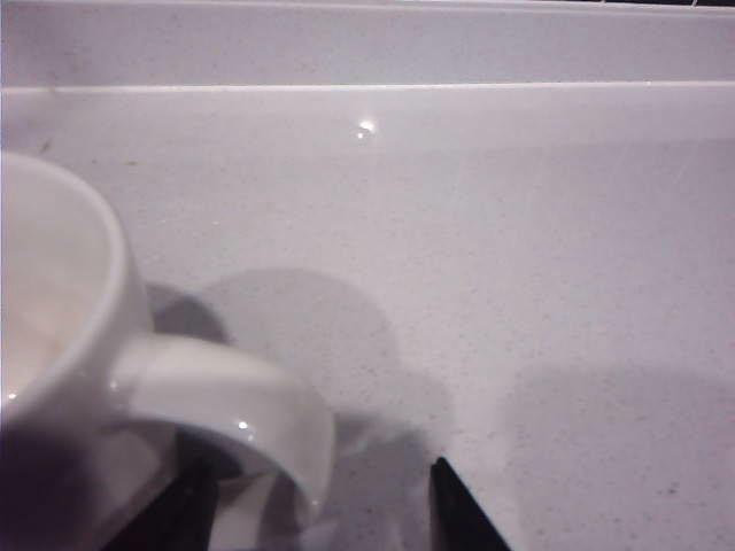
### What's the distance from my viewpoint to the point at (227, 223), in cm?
Approximately 24.6 cm.

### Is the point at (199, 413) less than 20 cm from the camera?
yep

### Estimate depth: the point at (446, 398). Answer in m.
It's roughly 0.186 m from the lens.

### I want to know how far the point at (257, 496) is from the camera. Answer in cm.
15.5 cm or so.

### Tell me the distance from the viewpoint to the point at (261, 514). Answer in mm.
Looks like 151 mm.

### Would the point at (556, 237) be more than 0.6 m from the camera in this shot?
nope

